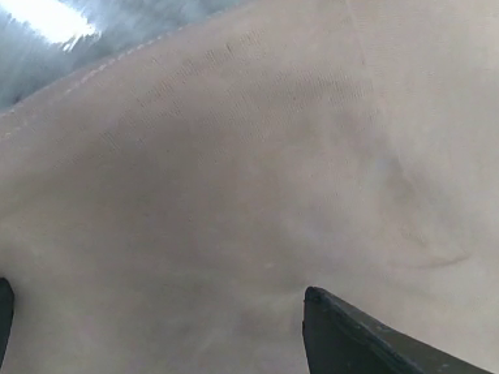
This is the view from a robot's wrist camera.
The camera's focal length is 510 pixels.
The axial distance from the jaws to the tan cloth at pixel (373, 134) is 1.8 inches.
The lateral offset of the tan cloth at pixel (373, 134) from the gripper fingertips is 2.7 inches right.
